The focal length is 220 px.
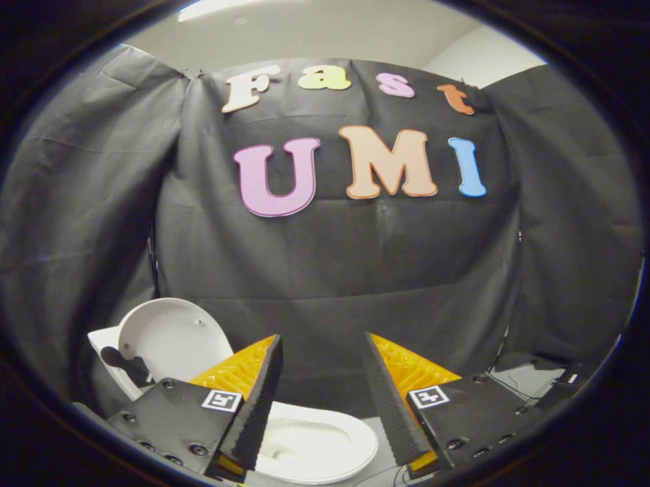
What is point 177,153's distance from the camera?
0.679 meters

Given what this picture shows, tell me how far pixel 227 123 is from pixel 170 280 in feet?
2.409

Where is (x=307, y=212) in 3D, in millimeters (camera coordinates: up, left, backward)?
(118, 58, -714)

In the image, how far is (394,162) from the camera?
0.695 meters

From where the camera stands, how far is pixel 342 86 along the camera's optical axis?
694mm

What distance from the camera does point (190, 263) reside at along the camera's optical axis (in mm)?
695

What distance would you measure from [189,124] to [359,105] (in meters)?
0.696

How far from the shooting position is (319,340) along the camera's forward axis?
706 mm

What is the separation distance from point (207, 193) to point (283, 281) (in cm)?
46.4

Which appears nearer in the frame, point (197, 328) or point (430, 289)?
point (197, 328)

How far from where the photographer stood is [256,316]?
70.6 centimetres

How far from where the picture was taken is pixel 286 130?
27.41 inches

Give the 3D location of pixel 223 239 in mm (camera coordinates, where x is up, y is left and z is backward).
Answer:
(20, 352, -716)

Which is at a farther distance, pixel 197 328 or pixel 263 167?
pixel 263 167

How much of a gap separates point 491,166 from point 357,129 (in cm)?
63.8

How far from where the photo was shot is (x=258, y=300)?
28.04 inches

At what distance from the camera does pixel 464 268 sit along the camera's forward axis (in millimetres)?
742

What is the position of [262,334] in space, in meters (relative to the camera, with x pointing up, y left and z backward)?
(-0.368, 0.223, -0.701)

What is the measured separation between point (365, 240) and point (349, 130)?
453 millimetres

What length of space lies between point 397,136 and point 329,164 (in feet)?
0.941
